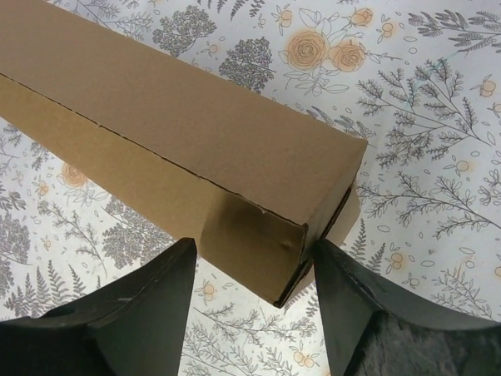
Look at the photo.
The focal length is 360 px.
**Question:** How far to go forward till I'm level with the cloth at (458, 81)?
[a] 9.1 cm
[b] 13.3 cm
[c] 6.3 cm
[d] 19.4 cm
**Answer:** [d]

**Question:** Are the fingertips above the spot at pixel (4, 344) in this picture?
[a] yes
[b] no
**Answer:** [a]

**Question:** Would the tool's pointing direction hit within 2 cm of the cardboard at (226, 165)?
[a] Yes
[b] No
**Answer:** [b]

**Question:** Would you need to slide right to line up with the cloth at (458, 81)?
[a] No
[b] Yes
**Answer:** [b]

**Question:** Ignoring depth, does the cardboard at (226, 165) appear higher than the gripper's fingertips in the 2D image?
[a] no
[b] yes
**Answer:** [b]

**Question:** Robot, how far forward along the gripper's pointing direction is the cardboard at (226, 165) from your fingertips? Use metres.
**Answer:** 0.015 m

